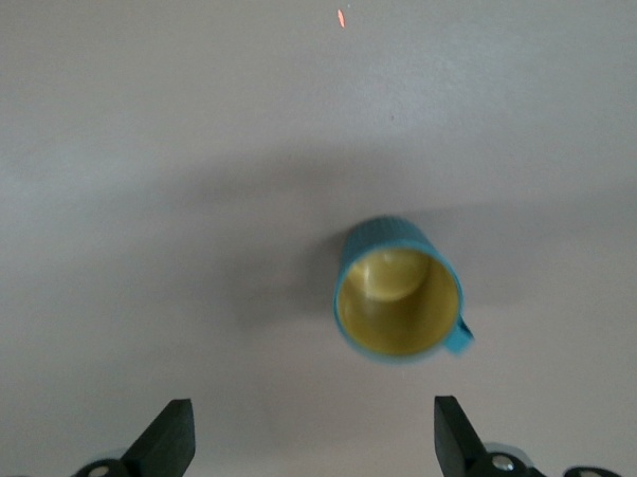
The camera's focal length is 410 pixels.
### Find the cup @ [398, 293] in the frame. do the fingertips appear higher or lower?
lower

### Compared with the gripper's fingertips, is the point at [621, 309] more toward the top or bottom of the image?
top

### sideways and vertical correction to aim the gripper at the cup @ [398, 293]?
right 2.5 in, then up 0.2 in

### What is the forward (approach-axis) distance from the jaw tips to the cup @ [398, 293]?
7.7 in

